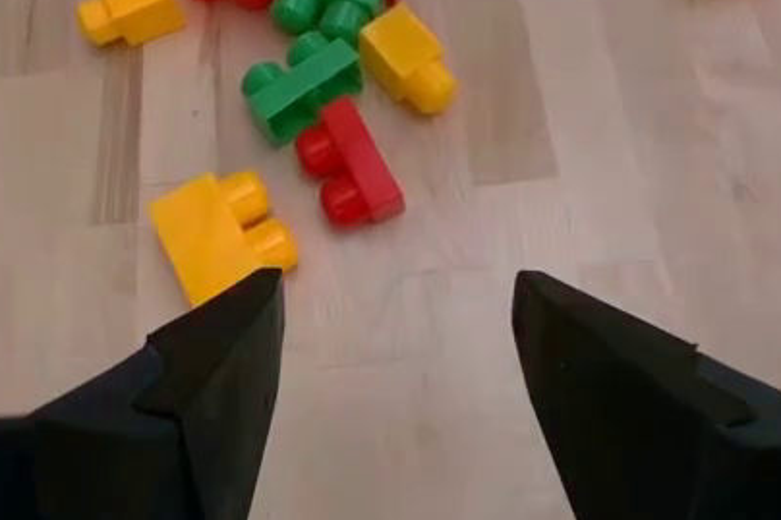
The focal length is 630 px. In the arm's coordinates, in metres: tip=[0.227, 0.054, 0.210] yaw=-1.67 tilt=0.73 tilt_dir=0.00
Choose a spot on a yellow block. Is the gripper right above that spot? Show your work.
Yellow block: at (136, 14)
Spot straight below the gripper: (405, 378)
Offset right in the picture ≈ -0.149 m
Offset up in the picture ≈ 0.199 m
Picture right, in the arm's axes = (cos(yaw), sin(yaw)) = (cos(-1.67), sin(-1.67)) = (-0.099, -0.995)
Picture up, in the arm's axes = (-sin(yaw), cos(yaw)) = (0.995, -0.099)
Move = offset right * picture right + offset up * picture up = -0.149 * (-0.099, -0.995) + 0.199 * (0.995, -0.099) = (0.213, 0.129) m
New position = tip + move = (0.227, 0.054) + (0.213, 0.129) = (0.440, 0.183) m
Length of the move = sqrt(0.213^2 + 0.129^2) = 0.249 m
Lined up (within 0.02 m)? 0.249 >= 0.02, so no
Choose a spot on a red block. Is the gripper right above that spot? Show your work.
Red block: at (337, 151)
Spot straight below the gripper: (405, 378)
Offset right in the picture ≈ -0.033 m
Offset up in the picture ≈ 0.112 m
Picture right, in the arm's axes = (cos(yaw), sin(yaw)) = (cos(-1.67), sin(-1.67)) = (-0.099, -0.995)
Picture up, in the arm's axes = (-sin(yaw), cos(yaw)) = (0.995, -0.099)
Move = offset right * picture right + offset up * picture up = -0.033 * (-0.099, -0.995) + 0.112 * (0.995, -0.099) = (0.115, 0.022) m
New position = tip + move = (0.227, 0.054) + (0.115, 0.022) = (0.342, 0.076) m
Length of the move = sqrt(0.115^2 + 0.022^2) = 0.117 m
Lined up (within 0.02 m)? 0.117 >= 0.02, so no
